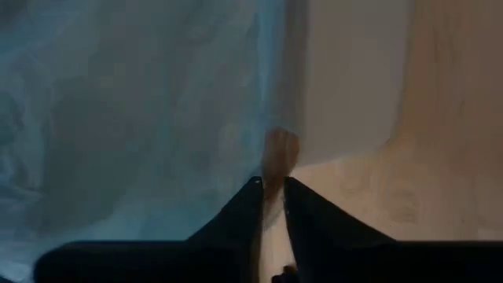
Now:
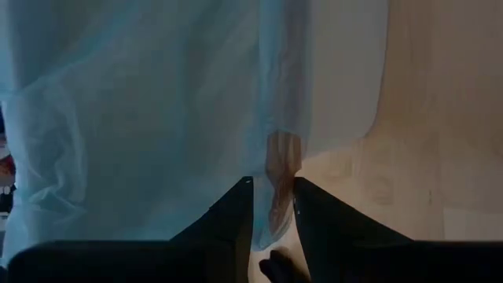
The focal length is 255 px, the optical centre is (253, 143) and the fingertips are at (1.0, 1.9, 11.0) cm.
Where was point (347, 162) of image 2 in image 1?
[365, 174]
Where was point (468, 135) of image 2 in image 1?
out of view
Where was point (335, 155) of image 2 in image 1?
[351, 165]
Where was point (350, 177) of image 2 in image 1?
[368, 191]
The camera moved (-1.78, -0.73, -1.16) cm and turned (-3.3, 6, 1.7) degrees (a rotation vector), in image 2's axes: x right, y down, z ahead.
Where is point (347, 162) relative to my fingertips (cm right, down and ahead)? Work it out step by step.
Match in image 1: (365, 174)
Lens distortion: small
Without the rotation = (365, 174) rotated by (3.3, -6, -1.7) degrees = (335, 155)
Shift in x = 335 - 347 = -12 px
Pixels from centre = 335 - 253 = 82 px
Depth = (focal length * move right - pixels from centre * move ahead) / shift = (255 * (-1.78) - 82 * (-1.16)) / (-12) = (-453.9 - (-95.12)) / (-12) = -358.78 / (-12) = 29.9 cm
Right of the camera = (x - centre x) * depth / focal length = (347 - 253) * 29.9 / 255 = 11.0 cm
Down from the camera = (y - centre y) * depth / focal length = (162 - 143) * 29.9 / 255 = 2.2 cm
Offset = (right, down, depth) - fingertips = (11.0, 2.2, 29.9) - (1.0, 1.9, 11.0) = (10.0, 0.3, 18.9) cm
Would closing now pinch that exact spot? no
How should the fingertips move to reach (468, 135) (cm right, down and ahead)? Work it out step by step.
Match in image 1: out of view, so can't triangulate
Depth ≈ 21.3 cm
Right of the camera ≈ 18.3 cm
Down from the camera ≈ -0.7 cm
Offset = (right, down, depth) - fingertips = (18.3, -0.7, 21.3) - (1.0, 1.9, 11.0) = (17.3, -2.6, 10.3) cm
Would closing now pinch that exact spot? no
